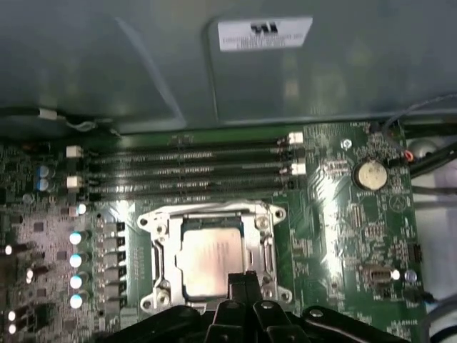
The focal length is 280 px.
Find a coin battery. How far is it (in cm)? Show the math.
Pixel: (371, 174)
Edges: (352, 175), (388, 175)
Apparent size = 388 - 352 = 36 px
True size ≈ 2.4 cm
Depth = focal length * true size / apparent size = 280 * 2.4 / 36 = 18.7 cm
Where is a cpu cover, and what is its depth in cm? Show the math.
Pixel: (208, 213)
Edges: (151, 260), (274, 252)
Apparent size = sqrt((274 - 151)^2 + (260 - 252)^2) = 123 px
True size ≈ 8.3 cm
Depth = focal length * true size / apparent size = 280 * 8.3 / 123 = 18.9 cm
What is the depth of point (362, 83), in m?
0.144
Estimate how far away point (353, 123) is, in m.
0.204
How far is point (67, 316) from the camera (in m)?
0.191
